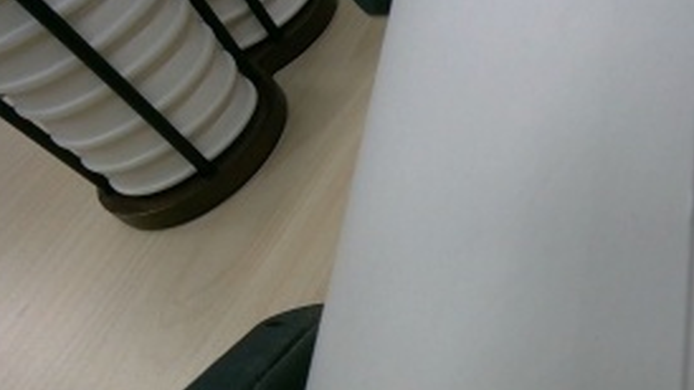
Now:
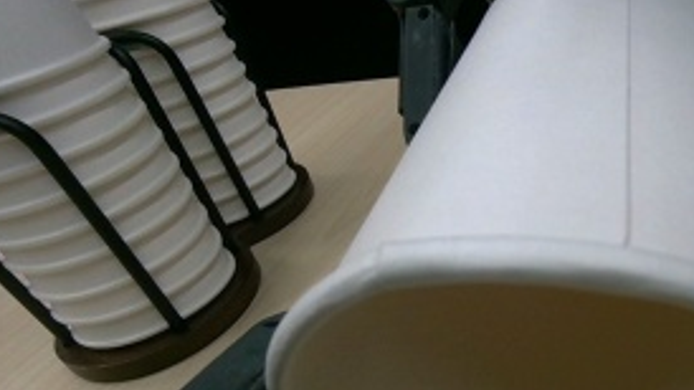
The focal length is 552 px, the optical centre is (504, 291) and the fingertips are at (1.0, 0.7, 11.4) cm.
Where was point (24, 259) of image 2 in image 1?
[31, 103]
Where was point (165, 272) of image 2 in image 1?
[178, 109]
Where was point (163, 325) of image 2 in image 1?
[190, 169]
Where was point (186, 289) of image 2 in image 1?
[205, 128]
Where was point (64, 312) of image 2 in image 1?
[91, 159]
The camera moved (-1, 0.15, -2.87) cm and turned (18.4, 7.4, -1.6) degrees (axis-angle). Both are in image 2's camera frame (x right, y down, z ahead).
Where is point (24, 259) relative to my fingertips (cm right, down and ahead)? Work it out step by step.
Same point in image 1: (31, 103)
Lens distortion: small
With the camera's turn undone = (31, 103) rotated by (-18.4, -7.4, 1.6) degrees = (-68, 261)
Disparity in x = -68 - 24 = -92 px
Pixels from centre = -68 - 504 = -572 px
Depth = (focal length · move right - pixels from centre · move ahead) / disparity = (552 · (-1) - (-572) · (-2.87)) / (-92) = (-552 - 1641.64) / (-92) = -2193.64 / (-92) = 23.8 cm
Right of the camera ≈ -21.0 cm
Down from the camera ≈ -1.4 cm
From the fingertips = (right, down, depth) - fingertips = (-21.0, -1.4, 23.8) - (1.0, 0.7, 11.4) = (-22.0, -2.1, 12.4) cm
If I closed now, would that point be between the fingertips? no
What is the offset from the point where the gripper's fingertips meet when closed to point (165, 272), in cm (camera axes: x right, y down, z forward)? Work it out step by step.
Same point in image 1: (178, 109)
Lens distortion: small
With the camera's turn undone = (178, 109) rotated by (-18.4, -7.4, 1.6) degrees = (99, 275)
Disparity in x = 99 - 165 = -66 px
Pixels from centre = 99 - 504 = -405 px
Depth = (focal length · move right - pixels from centre · move ahead) / disparity = (552 · (-1) - (-405) · (-2.87)) / (-66) = (-552 - 1162.35) / (-66) = -1714.35 / (-66) = 26.0 cm
Right of the camera = (x - centre x) · depth / focal length = (165 - 504) · 26.0 / 552 = -16.0 cm
Down from the camera = (y - centre y) · depth / focal length = (272 - 291) · 26.0 / 552 = -0.9 cm
From the fingertips = (right, down, depth) - fingertips = (-16.0, -0.9, 26.0) - (1.0, 0.7, 11.4) = (-17.0, -1.6, 14.6) cm
If I closed now, would that point be between the fingertips? no
